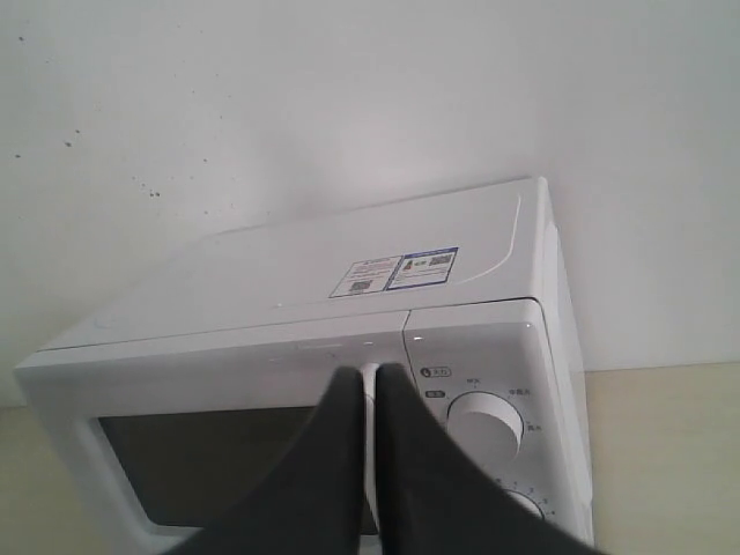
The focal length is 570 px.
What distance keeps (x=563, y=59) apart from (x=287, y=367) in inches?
15.16

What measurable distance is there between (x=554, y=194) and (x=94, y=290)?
0.68 meters

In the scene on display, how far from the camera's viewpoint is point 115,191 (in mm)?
779

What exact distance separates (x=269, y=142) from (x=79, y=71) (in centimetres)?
26.2

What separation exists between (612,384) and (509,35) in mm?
401

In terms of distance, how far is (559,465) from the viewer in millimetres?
358

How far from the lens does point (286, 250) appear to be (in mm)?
598

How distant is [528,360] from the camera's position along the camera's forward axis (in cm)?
33.3

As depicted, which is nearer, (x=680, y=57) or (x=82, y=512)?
(x=680, y=57)

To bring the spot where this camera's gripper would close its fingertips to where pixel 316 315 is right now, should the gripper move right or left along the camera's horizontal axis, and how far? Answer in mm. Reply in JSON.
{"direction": "left", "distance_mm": 37}

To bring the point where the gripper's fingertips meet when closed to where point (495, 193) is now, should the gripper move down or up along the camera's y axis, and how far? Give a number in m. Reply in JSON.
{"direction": "up", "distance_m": 0.093}

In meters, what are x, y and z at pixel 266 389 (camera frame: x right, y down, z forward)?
(-0.073, 0.096, 0.407)

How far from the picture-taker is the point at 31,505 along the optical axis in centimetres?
71.8

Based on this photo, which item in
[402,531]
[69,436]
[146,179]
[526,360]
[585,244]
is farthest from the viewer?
[146,179]

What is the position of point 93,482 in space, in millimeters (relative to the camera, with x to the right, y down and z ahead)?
(-247, 206, 517)

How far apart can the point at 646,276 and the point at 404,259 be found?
306mm

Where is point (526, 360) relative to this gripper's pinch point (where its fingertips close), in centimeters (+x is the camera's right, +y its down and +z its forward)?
(9.3, 3.0, 21.3)

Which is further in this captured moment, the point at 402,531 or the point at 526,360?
the point at 526,360

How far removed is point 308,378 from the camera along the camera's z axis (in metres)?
0.39

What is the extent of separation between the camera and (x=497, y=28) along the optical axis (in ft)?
1.79

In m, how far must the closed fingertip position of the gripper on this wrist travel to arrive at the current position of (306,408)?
0.30

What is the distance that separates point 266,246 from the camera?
0.64 metres

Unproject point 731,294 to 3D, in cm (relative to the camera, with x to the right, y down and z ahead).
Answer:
(37.6, 4.2, 59.6)

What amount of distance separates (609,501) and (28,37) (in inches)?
32.62

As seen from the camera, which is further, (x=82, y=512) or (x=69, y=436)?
(x=82, y=512)

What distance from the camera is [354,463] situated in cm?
8.0

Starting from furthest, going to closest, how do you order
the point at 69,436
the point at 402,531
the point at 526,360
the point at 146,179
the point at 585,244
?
1. the point at 146,179
2. the point at 585,244
3. the point at 69,436
4. the point at 526,360
5. the point at 402,531
